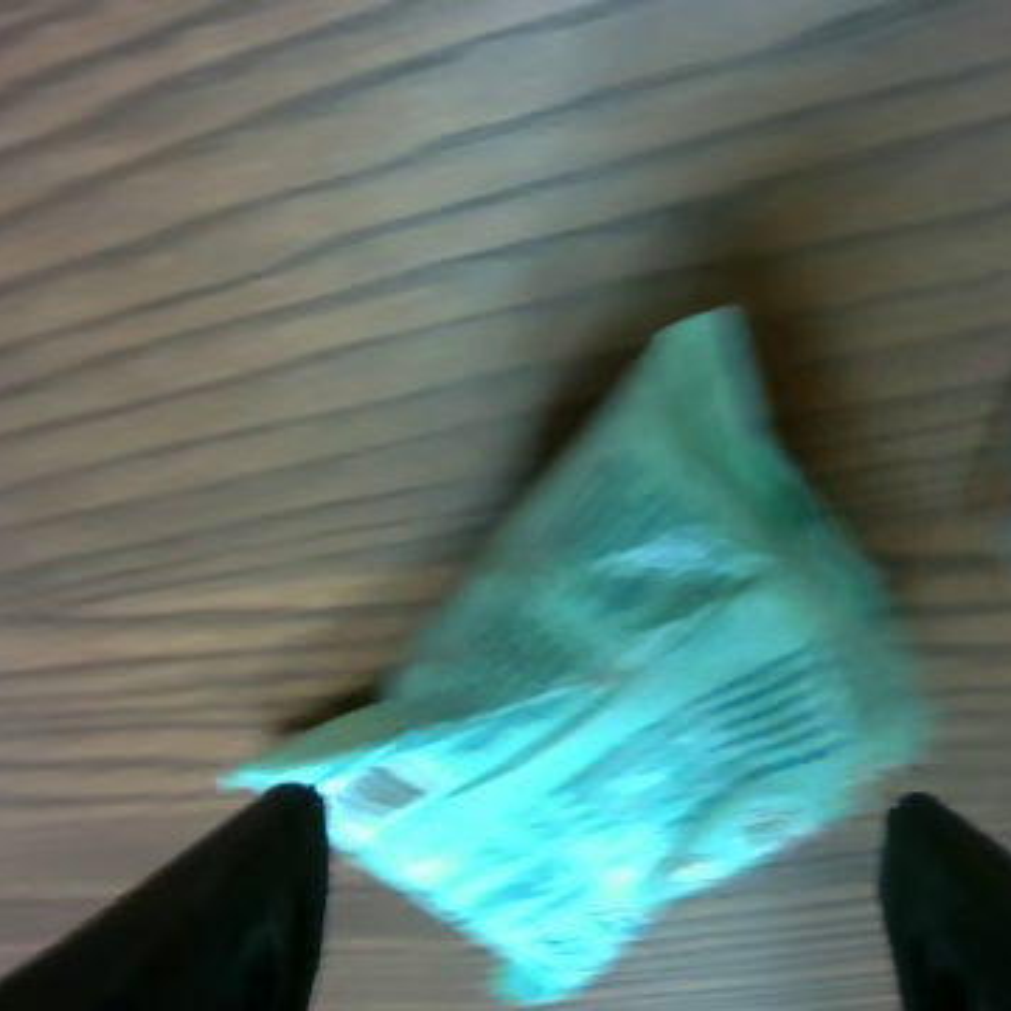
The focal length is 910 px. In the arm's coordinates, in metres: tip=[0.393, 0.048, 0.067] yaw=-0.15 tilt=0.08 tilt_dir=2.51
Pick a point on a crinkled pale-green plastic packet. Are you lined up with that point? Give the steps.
Crinkled pale-green plastic packet: at (650, 711)
Where the gripper would land: (630, 655)
Gap right in the image ≈ 0.002 m
Gap up in the image ≈ -0.010 m
Image right, in the arm's axes = (cos(yaw), sin(yaw)) = (cos(-0.15), sin(-0.15)) = (0.989, -0.149)
Image up, in the arm's axes = (-sin(yaw), cos(yaw)) = (0.149, 0.989)
Move = gap right · image right + gap up · image up = 0.002 · (0.989, -0.149) + (-0.010) · (0.149, 0.989) = (0.000, -0.010) m
Target = tip + move = (0.393, 0.048) + (0.000, -0.010) = (0.393, 0.038) m
Length of the move = √(0.000² + (-0.010)²) = 0.010 m
Lined up (within 0.02 m)? 0.010 < 0.02, so yes
